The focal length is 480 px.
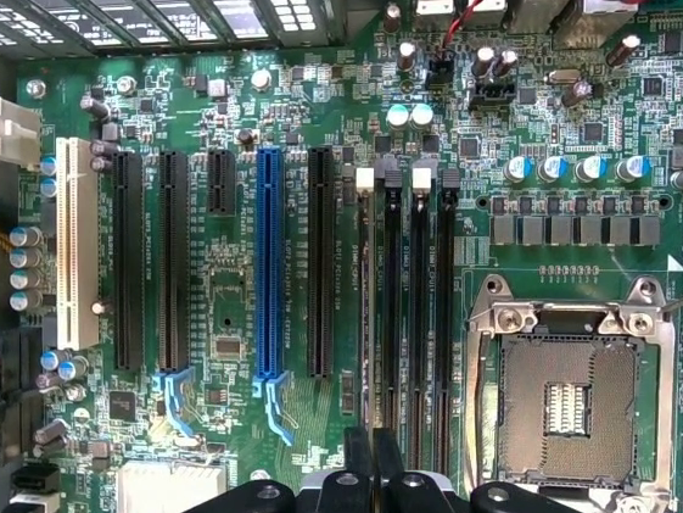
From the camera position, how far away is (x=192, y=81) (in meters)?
0.20

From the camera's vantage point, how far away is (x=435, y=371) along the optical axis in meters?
0.19

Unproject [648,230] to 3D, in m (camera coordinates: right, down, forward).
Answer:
(0.113, -0.009, 0.177)

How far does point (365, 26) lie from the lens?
0.19m

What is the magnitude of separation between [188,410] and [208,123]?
122mm

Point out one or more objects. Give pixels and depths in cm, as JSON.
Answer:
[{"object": "ram", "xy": [362, 305], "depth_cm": 19.0}]

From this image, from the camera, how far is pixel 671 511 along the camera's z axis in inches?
7.17

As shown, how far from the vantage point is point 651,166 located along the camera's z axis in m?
0.18

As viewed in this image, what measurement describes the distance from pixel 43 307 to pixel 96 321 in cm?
2.9

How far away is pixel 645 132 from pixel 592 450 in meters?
0.12

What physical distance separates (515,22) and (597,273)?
0.325 ft

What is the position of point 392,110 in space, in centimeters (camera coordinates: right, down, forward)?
(1.9, -5.6, 18.4)

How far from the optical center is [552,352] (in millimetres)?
186

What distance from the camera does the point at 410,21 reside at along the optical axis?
190 mm

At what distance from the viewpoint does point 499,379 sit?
0.619ft
